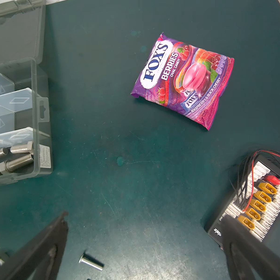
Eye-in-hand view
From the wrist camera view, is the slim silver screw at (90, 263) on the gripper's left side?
Yes.
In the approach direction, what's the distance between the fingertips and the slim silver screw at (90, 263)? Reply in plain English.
The remaining forward travel before the fingers are even with the slim silver screw at (90, 263) is 70 millimeters.
